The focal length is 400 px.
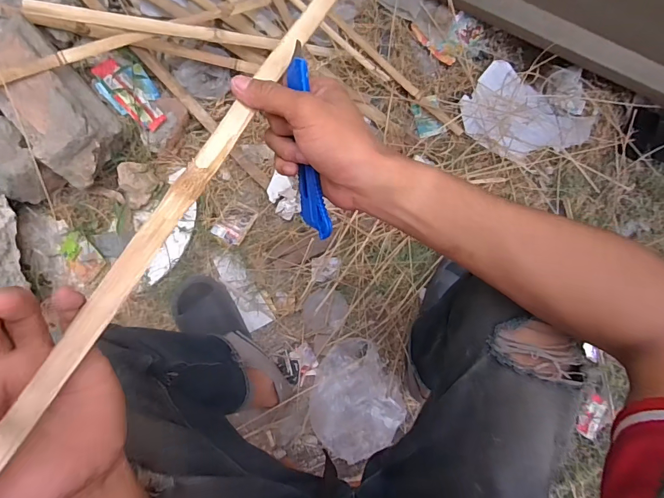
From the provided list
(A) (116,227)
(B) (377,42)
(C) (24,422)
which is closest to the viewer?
(C) (24,422)

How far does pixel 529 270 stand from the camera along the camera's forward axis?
0.300 meters

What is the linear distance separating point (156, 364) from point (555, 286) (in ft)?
1.302

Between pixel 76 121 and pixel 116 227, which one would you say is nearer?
pixel 76 121

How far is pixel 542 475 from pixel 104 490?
39.1cm

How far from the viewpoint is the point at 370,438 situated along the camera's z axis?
78.3 centimetres

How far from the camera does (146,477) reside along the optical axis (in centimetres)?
37.5

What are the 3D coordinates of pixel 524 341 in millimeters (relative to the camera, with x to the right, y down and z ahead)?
(168, 81, 350)

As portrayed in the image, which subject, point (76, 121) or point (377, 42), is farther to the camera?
point (377, 42)

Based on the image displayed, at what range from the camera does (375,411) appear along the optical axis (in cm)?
75.8

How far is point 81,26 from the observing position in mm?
853

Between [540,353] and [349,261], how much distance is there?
0.546 metres

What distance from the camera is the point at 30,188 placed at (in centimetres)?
79.9

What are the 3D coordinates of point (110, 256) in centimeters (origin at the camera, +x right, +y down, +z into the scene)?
(-46.9, 1.6, 84.7)

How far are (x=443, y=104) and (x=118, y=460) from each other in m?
0.912

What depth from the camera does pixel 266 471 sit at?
0.486 m

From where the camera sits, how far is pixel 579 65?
922mm

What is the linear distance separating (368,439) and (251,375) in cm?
27.5

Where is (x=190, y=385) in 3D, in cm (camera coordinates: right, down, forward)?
(-17.3, 16.7, 48.7)

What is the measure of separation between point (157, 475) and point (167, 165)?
2.225ft

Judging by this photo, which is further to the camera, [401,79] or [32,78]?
[401,79]

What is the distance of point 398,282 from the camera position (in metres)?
0.855

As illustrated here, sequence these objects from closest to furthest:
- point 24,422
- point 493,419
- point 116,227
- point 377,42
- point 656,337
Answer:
point 24,422 → point 656,337 → point 493,419 → point 116,227 → point 377,42
